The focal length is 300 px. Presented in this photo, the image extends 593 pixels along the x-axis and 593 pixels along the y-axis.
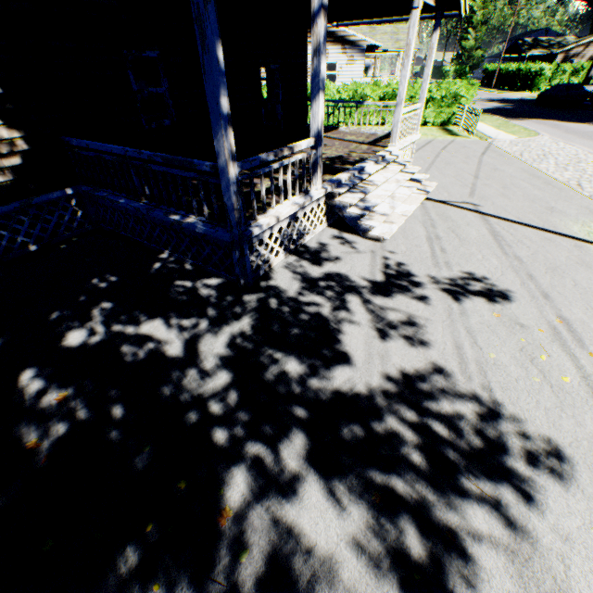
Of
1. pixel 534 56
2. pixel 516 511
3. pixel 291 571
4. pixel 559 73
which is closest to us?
pixel 291 571

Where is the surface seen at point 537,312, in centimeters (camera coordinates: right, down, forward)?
(387, 26, 476)

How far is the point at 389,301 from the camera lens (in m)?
5.04

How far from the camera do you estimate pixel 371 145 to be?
10234 mm

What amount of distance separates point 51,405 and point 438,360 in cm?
492

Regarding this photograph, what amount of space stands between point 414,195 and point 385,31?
118 ft

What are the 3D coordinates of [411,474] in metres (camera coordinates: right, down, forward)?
(1.13, 1.75, 2.90)

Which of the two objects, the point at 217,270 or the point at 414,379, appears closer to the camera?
the point at 414,379

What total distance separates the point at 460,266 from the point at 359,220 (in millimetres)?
2329

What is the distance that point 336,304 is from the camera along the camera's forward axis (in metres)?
5.01

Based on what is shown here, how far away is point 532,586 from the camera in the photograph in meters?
2.27

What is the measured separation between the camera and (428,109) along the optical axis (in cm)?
1844

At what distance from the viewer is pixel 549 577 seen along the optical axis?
2309mm

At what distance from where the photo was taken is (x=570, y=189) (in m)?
9.34

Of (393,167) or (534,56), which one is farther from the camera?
(534,56)

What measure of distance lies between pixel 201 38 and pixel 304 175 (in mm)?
2885

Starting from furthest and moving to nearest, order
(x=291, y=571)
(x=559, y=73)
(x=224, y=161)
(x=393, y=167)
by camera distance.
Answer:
(x=559, y=73) → (x=393, y=167) → (x=224, y=161) → (x=291, y=571)

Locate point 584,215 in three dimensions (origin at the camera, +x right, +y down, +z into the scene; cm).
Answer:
(752, -212, 775)

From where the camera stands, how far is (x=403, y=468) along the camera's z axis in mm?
2951

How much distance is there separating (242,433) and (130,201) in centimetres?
520

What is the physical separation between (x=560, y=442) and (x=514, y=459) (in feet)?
1.95

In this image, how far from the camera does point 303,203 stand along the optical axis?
585 cm
